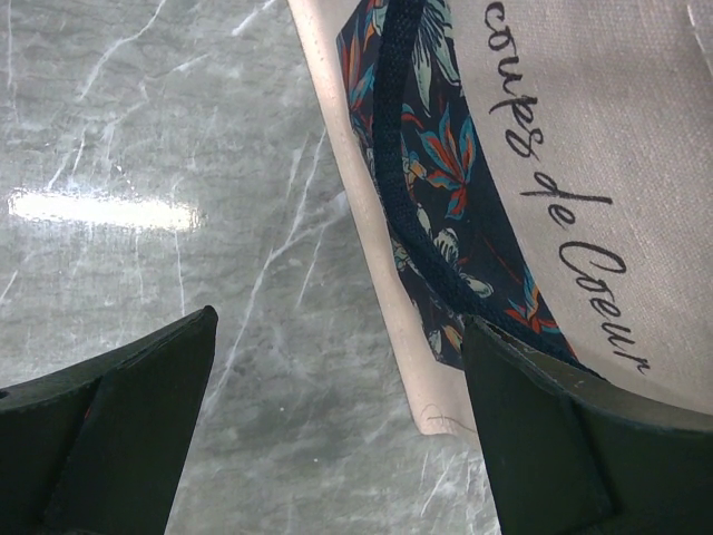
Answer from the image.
The scene depth at pixel [226, 25] is 11.2 inches.
The scene depth at pixel [520, 276] is 6.9 inches.
In camera coordinates, pixel [105, 436] has a depth of 3.4 inches.
